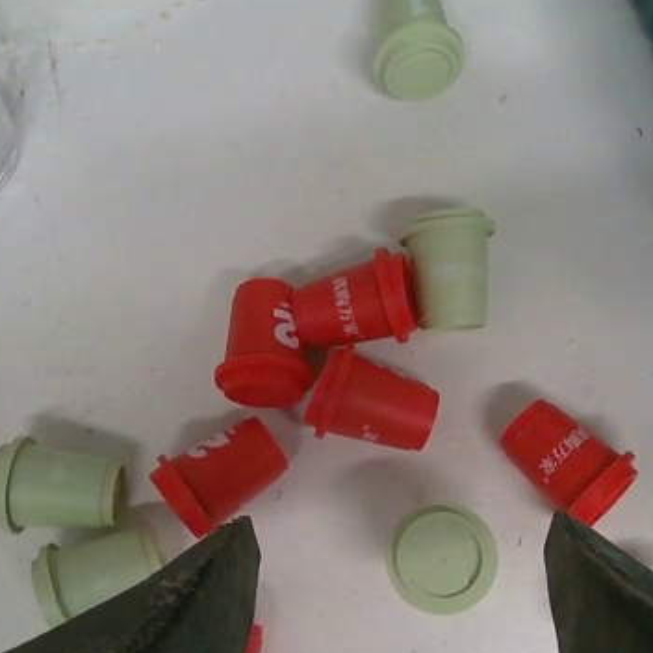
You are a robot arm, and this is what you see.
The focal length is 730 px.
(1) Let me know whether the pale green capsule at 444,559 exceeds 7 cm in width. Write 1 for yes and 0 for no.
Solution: 0
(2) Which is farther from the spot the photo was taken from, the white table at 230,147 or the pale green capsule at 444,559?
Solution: the white table
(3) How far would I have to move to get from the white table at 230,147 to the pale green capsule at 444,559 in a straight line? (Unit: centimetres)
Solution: 19.5 cm
